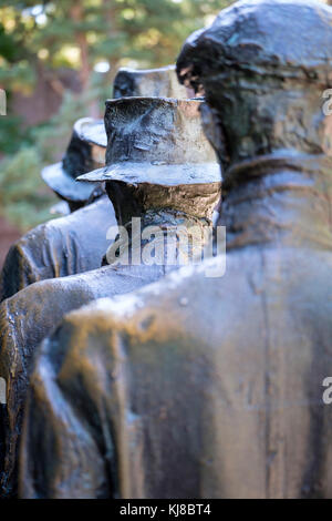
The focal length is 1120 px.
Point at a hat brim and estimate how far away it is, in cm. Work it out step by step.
Pixel: (156, 173)
Endpoints: (78, 177), (220, 173)
Apparent size = sqrt((220 - 78)**2 + (177 - 173)**2) = 142 px
Actual size ~ 27.0 cm
Depth = focal length * actual size / apparent size = 1120 * 27.0 / 142 = 213.0 cm
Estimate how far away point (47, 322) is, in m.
2.136
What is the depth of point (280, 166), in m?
1.531
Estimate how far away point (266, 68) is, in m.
1.522
